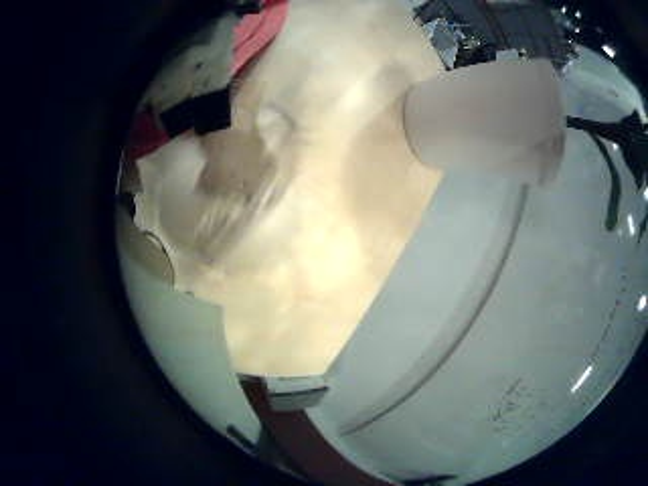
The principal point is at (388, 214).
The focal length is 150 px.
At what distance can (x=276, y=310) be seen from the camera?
0.157m

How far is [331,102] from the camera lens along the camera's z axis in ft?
0.469

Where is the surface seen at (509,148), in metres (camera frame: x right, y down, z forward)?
(0.129, -0.070, 0.128)

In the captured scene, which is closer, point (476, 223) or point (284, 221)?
point (284, 221)

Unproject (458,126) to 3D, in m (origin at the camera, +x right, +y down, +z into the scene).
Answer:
(0.082, -0.103, 0.154)

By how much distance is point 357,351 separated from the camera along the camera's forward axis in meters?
0.669

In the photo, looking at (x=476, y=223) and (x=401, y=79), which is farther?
(x=476, y=223)

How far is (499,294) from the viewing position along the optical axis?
459 mm

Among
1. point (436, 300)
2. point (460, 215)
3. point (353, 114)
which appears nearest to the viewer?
point (353, 114)

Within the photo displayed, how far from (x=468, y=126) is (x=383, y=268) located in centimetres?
25.9

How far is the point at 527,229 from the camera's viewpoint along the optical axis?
48.5 cm

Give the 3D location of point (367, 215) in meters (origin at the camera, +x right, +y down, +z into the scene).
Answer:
(-0.031, 0.003, 0.220)

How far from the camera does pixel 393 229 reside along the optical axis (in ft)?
0.865

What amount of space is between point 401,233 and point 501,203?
581mm

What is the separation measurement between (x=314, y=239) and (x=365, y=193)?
0.299ft

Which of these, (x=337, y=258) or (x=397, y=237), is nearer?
(x=337, y=258)

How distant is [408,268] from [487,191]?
54.2 centimetres

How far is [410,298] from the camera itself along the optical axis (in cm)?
66.0

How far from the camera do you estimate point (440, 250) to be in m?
0.677

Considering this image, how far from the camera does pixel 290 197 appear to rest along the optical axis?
14.7 cm

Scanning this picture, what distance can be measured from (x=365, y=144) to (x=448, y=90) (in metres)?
0.128

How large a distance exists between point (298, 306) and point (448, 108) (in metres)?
0.333

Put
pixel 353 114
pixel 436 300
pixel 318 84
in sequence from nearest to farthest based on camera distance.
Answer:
1. pixel 318 84
2. pixel 353 114
3. pixel 436 300
